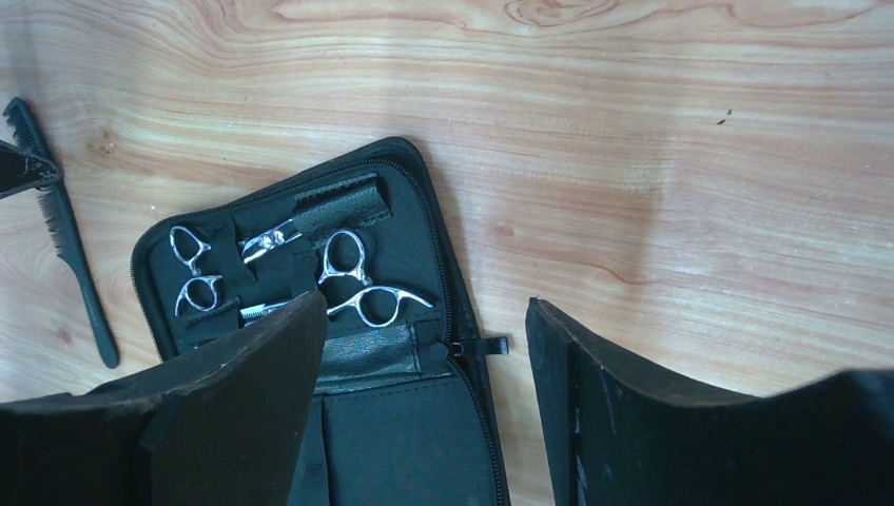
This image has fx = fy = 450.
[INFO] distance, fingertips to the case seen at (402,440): 12.4 centimetres
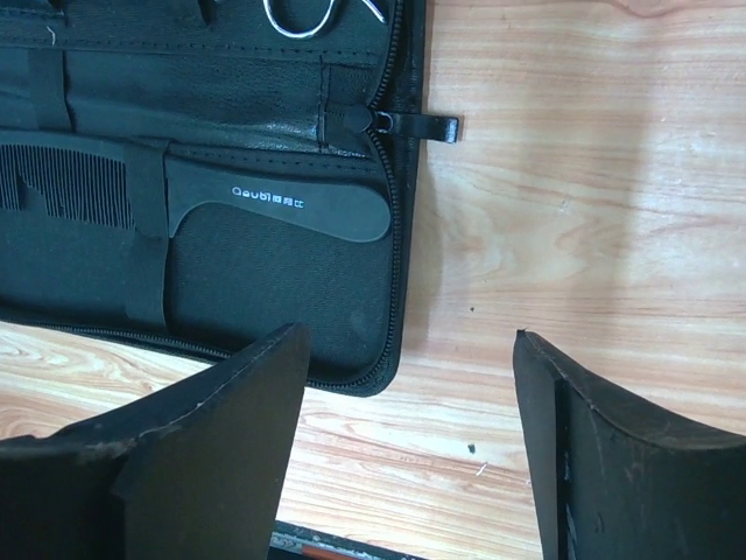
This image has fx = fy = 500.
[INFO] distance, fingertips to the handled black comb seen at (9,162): 20.1 centimetres
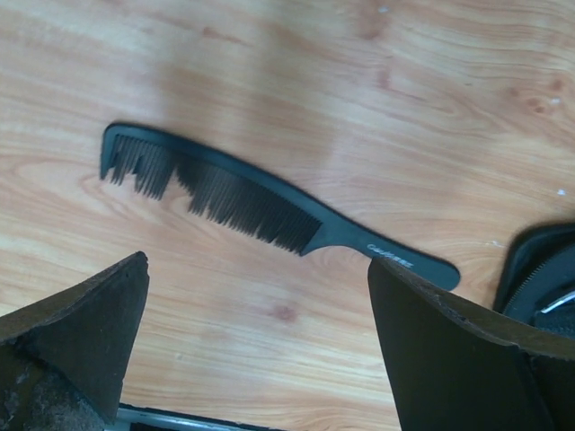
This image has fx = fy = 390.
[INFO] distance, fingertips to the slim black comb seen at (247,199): 5.2 centimetres
